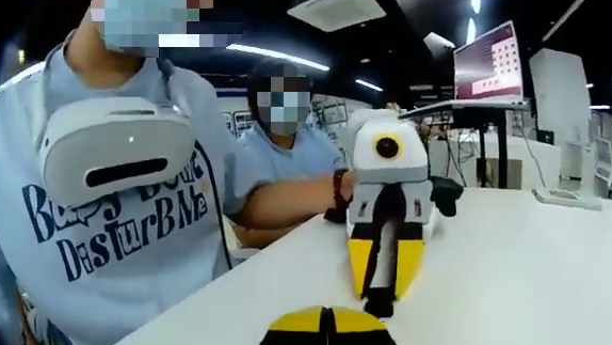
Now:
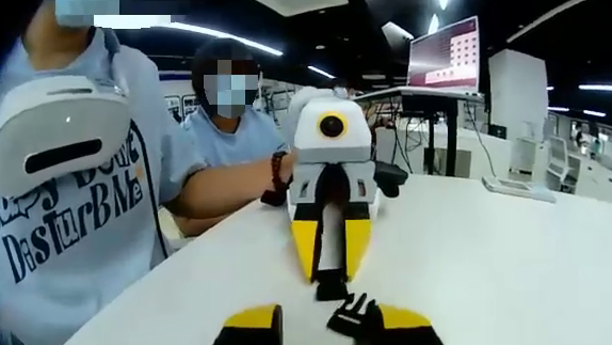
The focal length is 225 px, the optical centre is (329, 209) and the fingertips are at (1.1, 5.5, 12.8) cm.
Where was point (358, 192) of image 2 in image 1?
[414, 212]
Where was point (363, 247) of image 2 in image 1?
[414, 267]
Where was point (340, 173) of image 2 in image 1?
[398, 193]
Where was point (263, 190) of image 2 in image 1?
[326, 208]
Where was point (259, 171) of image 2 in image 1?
[321, 188]
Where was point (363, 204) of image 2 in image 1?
[417, 225]
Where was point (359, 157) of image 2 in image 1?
[416, 177]
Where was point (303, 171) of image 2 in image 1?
[362, 191]
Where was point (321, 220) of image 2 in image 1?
[378, 238]
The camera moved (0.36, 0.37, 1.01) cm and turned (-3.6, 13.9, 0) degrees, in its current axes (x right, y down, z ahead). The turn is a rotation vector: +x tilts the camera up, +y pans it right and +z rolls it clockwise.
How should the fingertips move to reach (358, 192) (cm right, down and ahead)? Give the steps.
In image 1: (414, 212)
Lens distortion: small
Corrected for the turn = (414, 212) rotated by (3.6, -13.9, 0) degrees = (356, 198)
Disparity in y = 198 − 192 = 6 px, too small to triangulate
Depth ≈ 20.1 cm
Right of the camera = (x − centre x) × depth / focal length = (358 − 329) × 20.1 / 225 = 2.6 cm
Down from the camera = (y − centre y) × depth / focal length = (192 − 209) × 20.1 / 225 = -1.5 cm
Offset = (right, down, depth) − fingertips = (2.6, -1.5, 20.1) − (1.1, 5.5, 12.8) = (1.5, -7.0, 7.3) cm
Is that point where the fingertips would close? no
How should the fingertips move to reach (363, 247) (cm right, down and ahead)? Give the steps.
In image 1: (414, 267)
Lens distortion: small
Corrected for the turn = (414, 267) rotated by (3.6, -13.9, 0) degrees = (355, 249)
Disparity in x = 355 − 363 = -8 px, too small to triangulate
Depth ≈ 17.1 cm
Right of the camera = (x − centre x) × depth / focal length = (363 − 329) × 17.1 / 225 = 2.6 cm
Down from the camera = (y − centre y) × depth / focal length = (247 − 209) × 17.1 / 225 = 2.9 cm
Offset = (right, down, depth) − fingertips = (2.6, 2.9, 17.1) − (1.1, 5.5, 12.8) = (1.5, -2.6, 4.3) cm
Is that point where the fingertips would close? no
